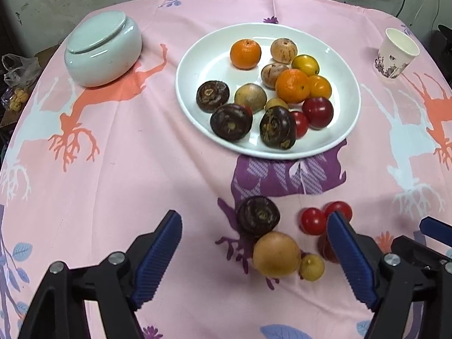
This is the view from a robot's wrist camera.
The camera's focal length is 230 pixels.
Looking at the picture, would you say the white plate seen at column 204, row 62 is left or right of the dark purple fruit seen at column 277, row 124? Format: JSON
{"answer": "left"}
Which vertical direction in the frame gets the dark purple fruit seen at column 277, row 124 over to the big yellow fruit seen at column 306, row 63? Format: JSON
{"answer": "up"}
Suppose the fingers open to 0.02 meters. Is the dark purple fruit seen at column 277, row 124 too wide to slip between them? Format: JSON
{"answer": true}
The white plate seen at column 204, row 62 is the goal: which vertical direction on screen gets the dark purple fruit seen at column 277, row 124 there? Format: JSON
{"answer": "up"}
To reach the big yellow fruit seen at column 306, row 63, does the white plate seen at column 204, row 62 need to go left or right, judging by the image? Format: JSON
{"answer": "right"}
